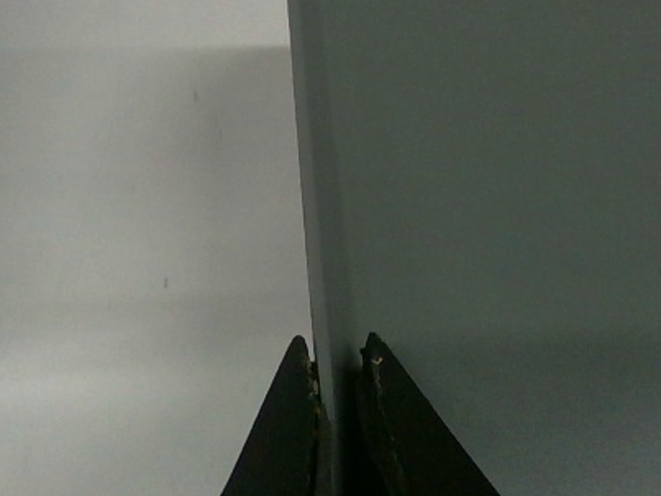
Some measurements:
[INFO] more distant of the surface at 442,248 / the surface at 227,23: surface at 227,23
[INFO] more distant of the surface at 148,283 / the surface at 332,30: surface at 148,283
[INFO] more distant of the tray near 528,168 / the surface at 551,23: surface at 551,23
[INFO] estimated depth of the surface at 202,61 (centimetres): 22.7
[INFO] the surface at 154,64 depth (from camera) (centimetres): 22.4
